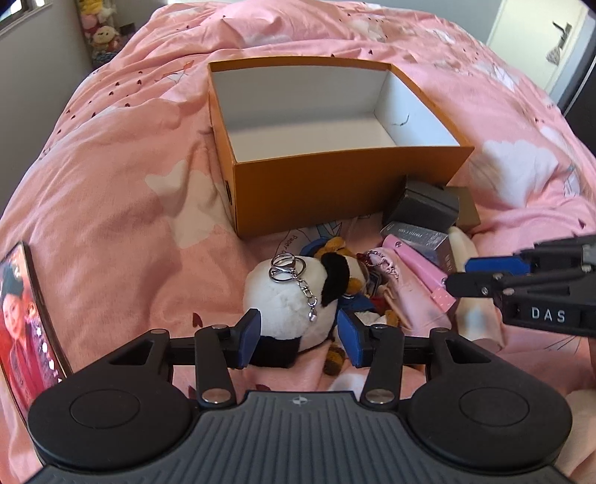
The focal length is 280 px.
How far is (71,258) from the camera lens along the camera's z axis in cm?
14.0

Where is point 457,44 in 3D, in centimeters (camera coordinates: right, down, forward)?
(63.5, -81.1, 74.3)

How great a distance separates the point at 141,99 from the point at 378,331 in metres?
0.478

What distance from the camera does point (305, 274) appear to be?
0.648ft

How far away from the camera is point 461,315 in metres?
0.210

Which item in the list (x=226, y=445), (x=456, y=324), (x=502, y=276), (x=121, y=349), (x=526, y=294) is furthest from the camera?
(x=456, y=324)

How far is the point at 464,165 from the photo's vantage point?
1.106 ft

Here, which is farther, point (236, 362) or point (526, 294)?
point (526, 294)

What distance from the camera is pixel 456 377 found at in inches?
2.36

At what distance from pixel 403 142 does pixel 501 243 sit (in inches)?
8.35

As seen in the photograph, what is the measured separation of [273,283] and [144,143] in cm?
22.7

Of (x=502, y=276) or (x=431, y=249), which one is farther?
(x=431, y=249)

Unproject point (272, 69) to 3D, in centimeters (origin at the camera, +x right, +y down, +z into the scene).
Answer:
(-3.5, -23.3, 30.7)

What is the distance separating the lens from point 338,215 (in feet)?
0.983

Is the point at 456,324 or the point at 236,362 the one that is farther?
the point at 456,324

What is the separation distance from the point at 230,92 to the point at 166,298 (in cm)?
27.6

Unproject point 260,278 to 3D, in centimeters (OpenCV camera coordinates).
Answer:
(-2.9, 2.3, 20.5)

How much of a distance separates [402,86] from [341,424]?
1.425ft

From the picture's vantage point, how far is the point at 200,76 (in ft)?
1.252

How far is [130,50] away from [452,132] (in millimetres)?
824

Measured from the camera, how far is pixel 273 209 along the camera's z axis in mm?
247

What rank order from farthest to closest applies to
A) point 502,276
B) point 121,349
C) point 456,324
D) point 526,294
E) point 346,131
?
point 346,131, point 456,324, point 502,276, point 526,294, point 121,349

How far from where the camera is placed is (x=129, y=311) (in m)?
0.157
